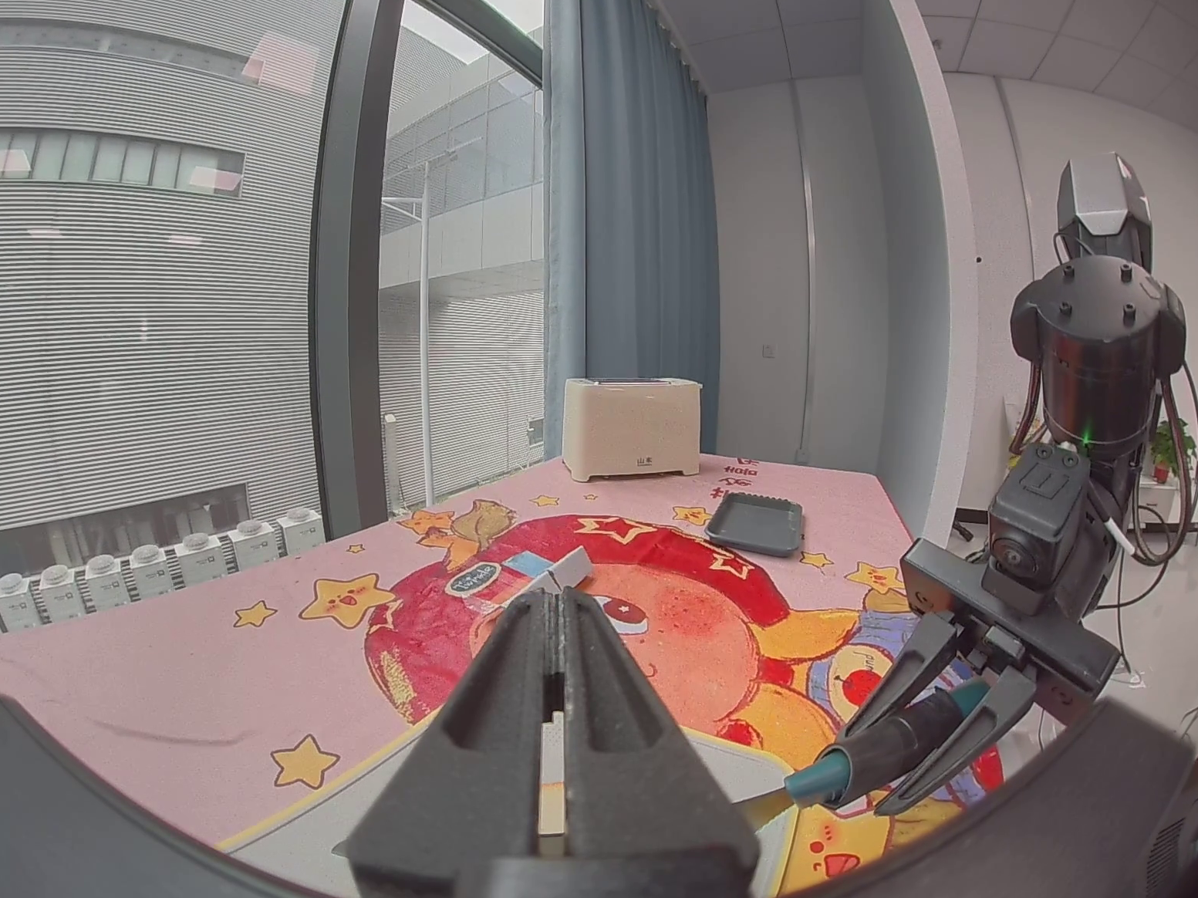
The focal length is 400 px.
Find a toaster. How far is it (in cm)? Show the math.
Position in the image: (620, 428)
Endpoints: (631, 381), (631, 474)
Apparent size = 474 - 381 = 93 px
Physical size ≈ 15.5 cm
Distance = focal length × physical size / apparent size = 400 × 15.5 / 93 = 66.7 cm
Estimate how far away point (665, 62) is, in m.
1.76
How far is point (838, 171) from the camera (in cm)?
208.9
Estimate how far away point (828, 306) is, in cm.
227.9
